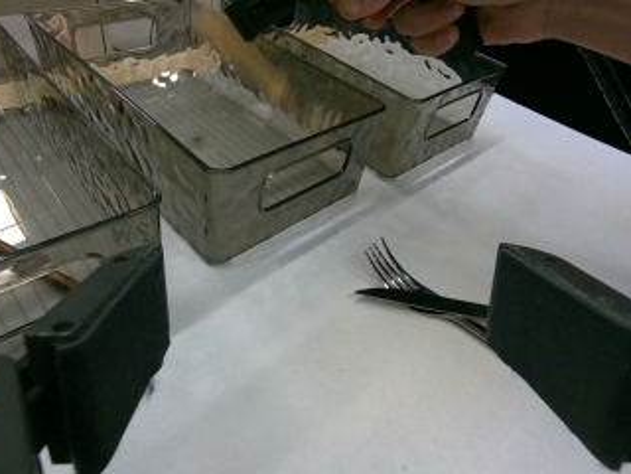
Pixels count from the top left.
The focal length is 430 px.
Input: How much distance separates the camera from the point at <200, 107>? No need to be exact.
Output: 0.41 metres.
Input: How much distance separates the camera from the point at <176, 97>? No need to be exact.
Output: 0.42 metres.
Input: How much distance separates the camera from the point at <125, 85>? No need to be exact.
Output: 0.42 metres.
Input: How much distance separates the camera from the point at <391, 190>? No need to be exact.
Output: 0.37 metres.
